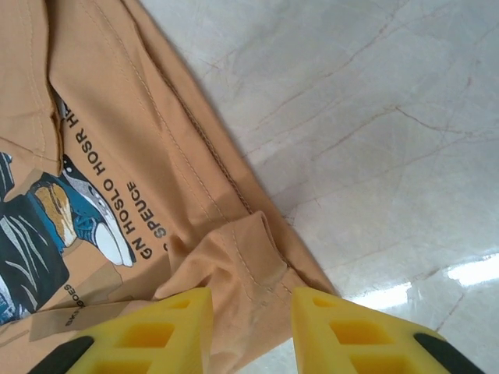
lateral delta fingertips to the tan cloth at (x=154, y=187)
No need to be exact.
Left by 5 cm.

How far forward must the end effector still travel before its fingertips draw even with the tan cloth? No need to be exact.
7 cm.

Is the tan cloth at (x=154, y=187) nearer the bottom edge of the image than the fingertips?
No.

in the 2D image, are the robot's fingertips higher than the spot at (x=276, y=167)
No.

